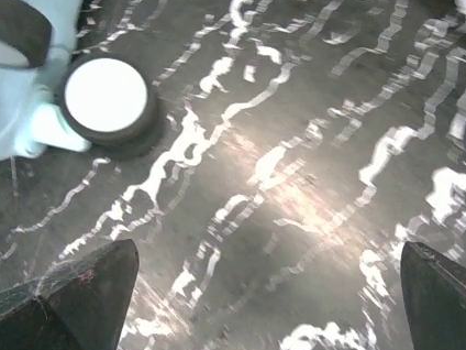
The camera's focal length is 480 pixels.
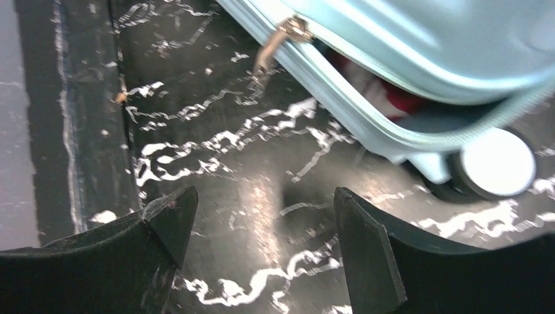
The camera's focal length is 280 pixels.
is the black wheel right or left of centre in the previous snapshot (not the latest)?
left
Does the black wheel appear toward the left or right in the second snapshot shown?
right
